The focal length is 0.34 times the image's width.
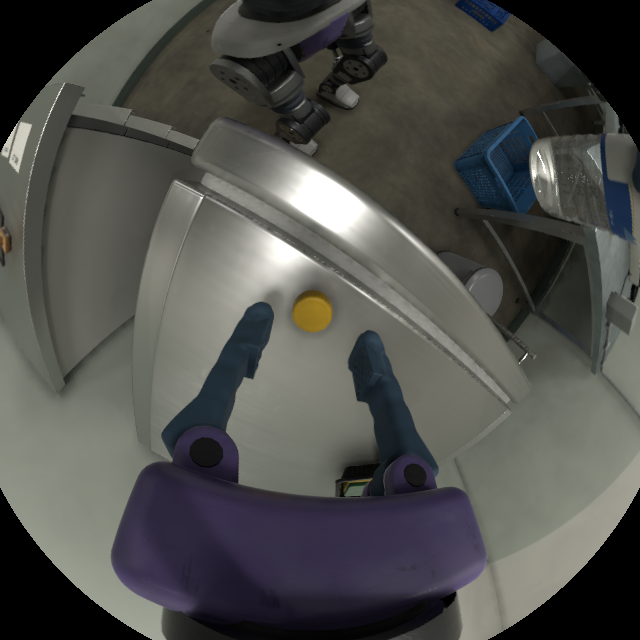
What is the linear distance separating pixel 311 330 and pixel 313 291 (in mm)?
30

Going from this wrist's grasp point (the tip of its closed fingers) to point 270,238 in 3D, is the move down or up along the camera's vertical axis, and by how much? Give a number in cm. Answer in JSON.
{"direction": "up", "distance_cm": 7.0}

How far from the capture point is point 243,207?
0.506 feet

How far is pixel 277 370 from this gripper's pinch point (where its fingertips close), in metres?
0.086

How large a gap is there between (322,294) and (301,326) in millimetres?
29

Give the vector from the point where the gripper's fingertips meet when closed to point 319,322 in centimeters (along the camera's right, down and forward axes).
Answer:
(0.4, -0.9, 3.0)

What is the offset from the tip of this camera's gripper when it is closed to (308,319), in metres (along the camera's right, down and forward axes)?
(-0.004, -0.012, 0.029)

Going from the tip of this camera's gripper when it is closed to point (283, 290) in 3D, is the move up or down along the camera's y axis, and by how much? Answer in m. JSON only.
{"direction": "up", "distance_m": 0.034}

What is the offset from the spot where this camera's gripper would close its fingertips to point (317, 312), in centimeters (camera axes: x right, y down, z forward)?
(0.2, -1.7, 2.7)

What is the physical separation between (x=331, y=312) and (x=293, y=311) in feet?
0.093

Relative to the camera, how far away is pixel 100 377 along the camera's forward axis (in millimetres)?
364

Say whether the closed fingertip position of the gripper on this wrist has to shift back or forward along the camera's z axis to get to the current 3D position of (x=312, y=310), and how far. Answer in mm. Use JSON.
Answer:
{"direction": "forward", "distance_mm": 26}

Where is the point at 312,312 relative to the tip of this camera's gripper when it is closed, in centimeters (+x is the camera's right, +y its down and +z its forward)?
(-0.1, -1.7, 2.6)

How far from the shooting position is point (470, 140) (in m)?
0.675

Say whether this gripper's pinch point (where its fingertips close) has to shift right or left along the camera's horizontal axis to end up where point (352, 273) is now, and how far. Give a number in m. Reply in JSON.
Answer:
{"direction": "right", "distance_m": 0.031}

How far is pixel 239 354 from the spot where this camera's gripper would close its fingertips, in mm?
57

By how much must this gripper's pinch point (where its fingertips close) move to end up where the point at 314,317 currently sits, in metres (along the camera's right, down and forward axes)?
(0.000, -0.013, 0.028)

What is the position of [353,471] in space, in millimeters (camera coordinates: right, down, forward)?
(54, 245, 290)

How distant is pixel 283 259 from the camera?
0.510 ft

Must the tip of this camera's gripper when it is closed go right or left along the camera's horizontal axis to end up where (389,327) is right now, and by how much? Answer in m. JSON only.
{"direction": "right", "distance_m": 0.065}
